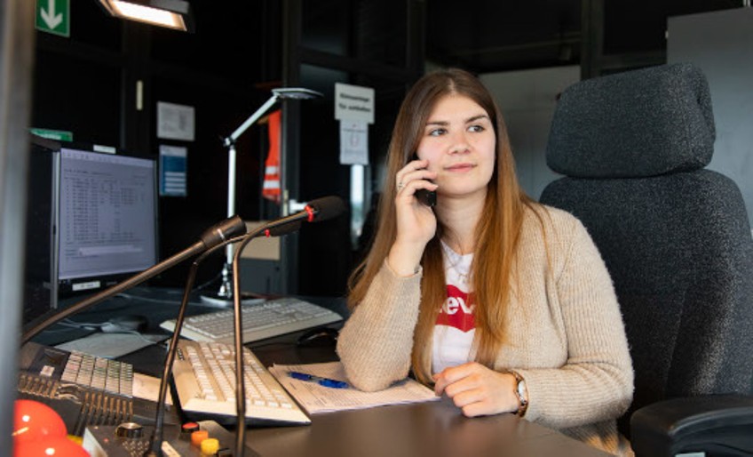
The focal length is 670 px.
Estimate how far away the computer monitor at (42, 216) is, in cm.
139.0
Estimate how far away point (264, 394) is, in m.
0.932
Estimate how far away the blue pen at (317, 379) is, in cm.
114.3
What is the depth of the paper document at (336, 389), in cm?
105.8
